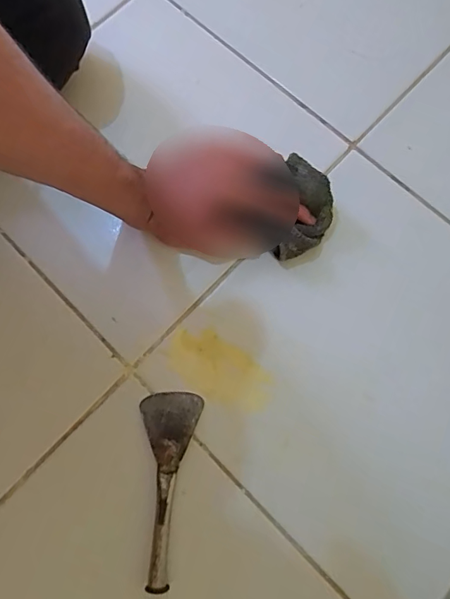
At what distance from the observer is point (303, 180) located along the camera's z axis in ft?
1.283

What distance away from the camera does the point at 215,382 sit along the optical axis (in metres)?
0.411

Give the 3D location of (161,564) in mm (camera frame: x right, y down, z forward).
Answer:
(-47, 197, 373)

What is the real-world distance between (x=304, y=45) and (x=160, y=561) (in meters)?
0.557

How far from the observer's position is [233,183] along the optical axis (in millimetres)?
389

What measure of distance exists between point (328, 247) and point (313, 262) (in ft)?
0.065

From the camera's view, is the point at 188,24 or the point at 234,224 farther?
the point at 188,24

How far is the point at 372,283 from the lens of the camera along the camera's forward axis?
41.9cm

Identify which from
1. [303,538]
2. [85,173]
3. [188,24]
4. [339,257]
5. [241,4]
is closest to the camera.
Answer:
[85,173]

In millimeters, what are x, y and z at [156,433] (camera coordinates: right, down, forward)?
(-55, 108, 399)

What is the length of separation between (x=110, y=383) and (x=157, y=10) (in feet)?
1.274

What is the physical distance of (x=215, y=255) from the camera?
1.383 feet

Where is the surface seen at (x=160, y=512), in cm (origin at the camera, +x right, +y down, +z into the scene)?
(-4.9, 16.2, 38.0)

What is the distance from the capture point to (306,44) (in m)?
0.546

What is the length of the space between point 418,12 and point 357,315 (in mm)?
361

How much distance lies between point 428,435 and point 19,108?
0.382 meters

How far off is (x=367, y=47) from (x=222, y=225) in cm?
31.0

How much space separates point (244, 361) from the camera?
16.24 inches

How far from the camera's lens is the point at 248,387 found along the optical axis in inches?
16.10

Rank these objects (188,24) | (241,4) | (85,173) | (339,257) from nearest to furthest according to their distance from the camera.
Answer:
(85,173) < (339,257) < (188,24) < (241,4)

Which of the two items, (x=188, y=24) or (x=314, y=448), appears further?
(x=188, y=24)

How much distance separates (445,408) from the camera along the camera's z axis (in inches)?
15.63

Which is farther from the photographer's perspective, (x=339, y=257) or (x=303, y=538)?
(x=339, y=257)
